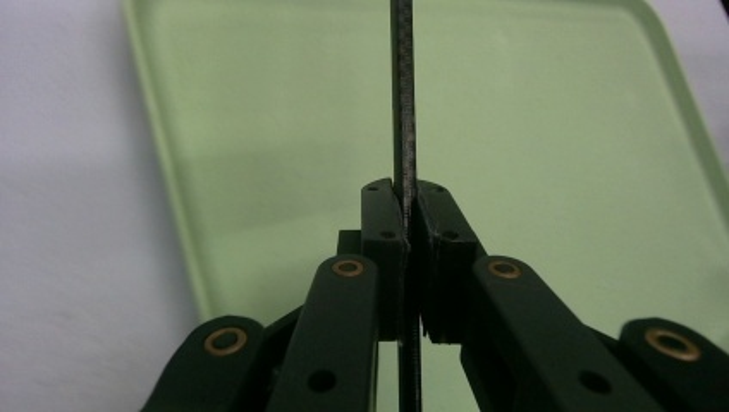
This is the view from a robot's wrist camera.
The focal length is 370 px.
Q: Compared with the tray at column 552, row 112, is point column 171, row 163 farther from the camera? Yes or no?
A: No.
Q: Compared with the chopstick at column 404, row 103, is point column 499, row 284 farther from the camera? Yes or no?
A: No.
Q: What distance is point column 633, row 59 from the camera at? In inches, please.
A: Approximately 11in.
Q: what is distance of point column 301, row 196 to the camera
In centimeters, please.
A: 14cm from the camera.
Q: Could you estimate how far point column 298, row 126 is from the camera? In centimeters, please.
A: I'd estimate 14cm.
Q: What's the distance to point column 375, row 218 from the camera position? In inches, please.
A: Estimated at 3in.
